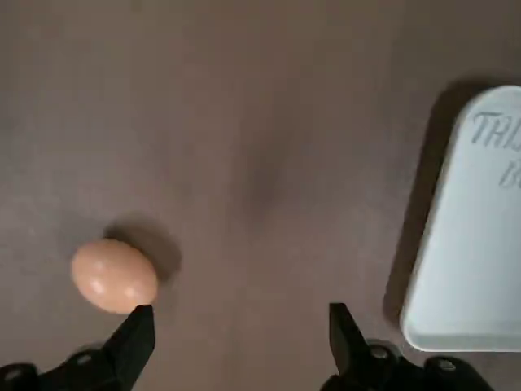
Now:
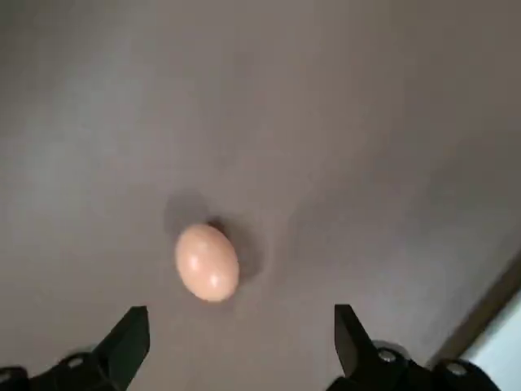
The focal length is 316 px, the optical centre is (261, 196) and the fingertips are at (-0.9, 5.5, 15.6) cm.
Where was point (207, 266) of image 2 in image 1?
[115, 282]
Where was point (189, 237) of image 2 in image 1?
[85, 255]
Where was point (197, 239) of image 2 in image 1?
[96, 256]
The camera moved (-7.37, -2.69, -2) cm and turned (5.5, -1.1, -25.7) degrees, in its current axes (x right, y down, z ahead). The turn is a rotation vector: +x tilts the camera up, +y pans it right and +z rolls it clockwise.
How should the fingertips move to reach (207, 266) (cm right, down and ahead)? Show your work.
Match in image 1: (115, 282)
Lens distortion: small
Without the rotation = (115, 282) rotated by (-5.5, 1.1, 25.7) degrees = (90, 241)
Disparity in x = 90 − 207 = -117 px
Pixels from centre = 90 − 261 = -171 px
Depth = (focal length × move right − pixels from centre × move ahead) ÷ disparity = (316 × (-7.37) − (-171) × (-2)) ÷ (-117) = (-2328.92 − 342) ÷ (-117) = -2670.92 ÷ (-117) = 22.8 cm
Right of the camera = (x − centre x) × depth ÷ focal length = (207 − 261) × 22.8 ÷ 316 = -3.9 cm
Down from the camera = (y − centre y) × depth ÷ focal length = (266 − 196) × 22.8 ÷ 316 = 5.1 cm
From the fingertips = (right, down, depth) − fingertips = (-3.9, 5.1, 22.8) − (-0.9, 5.5, 15.6) = (-3.0, -0.4, 7.2) cm
Between the fingers? no
